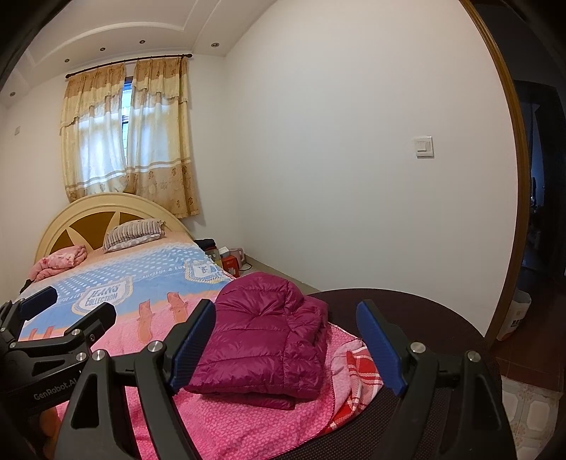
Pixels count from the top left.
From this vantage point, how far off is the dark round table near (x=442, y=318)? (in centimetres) around 39.5 centimetres
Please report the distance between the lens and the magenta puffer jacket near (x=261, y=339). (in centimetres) around 33.7 centimetres
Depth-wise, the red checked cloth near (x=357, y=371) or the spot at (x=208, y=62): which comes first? the red checked cloth near (x=357, y=371)
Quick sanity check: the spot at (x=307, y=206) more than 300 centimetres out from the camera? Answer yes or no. no
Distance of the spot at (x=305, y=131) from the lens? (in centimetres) around 125.4 centimetres
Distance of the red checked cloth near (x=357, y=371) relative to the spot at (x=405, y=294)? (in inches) around 12.8 inches
